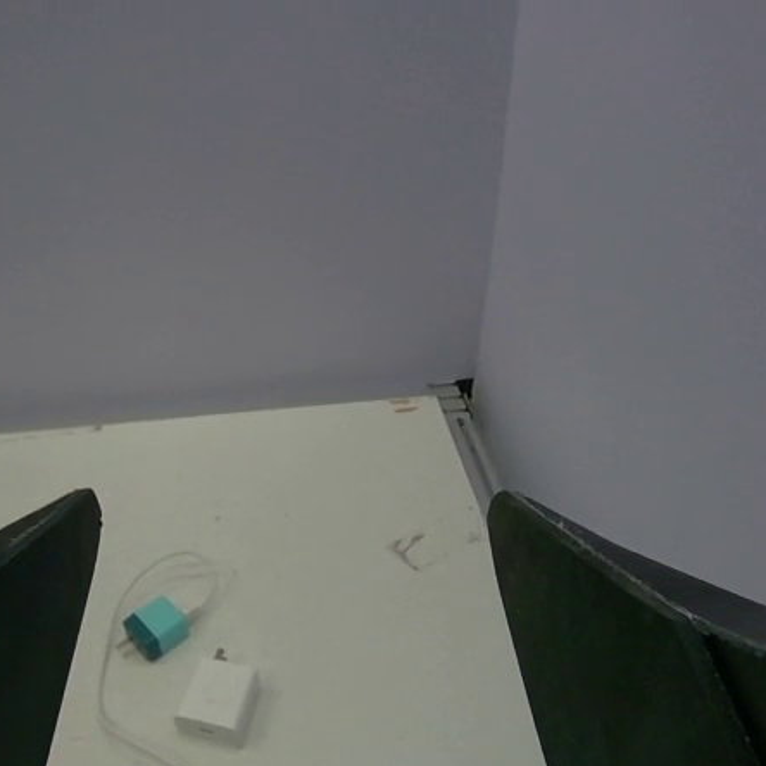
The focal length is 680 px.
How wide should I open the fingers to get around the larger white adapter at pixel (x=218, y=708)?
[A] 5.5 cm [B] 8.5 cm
[A] 5.5 cm
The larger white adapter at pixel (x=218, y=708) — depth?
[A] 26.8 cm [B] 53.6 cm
[B] 53.6 cm
